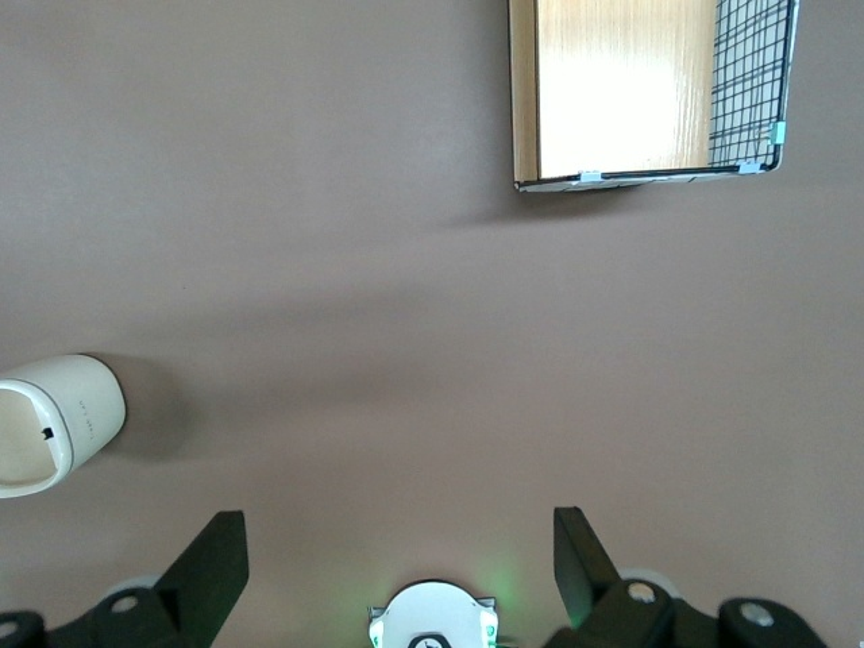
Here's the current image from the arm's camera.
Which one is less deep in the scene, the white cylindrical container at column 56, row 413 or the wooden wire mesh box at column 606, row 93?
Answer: the wooden wire mesh box
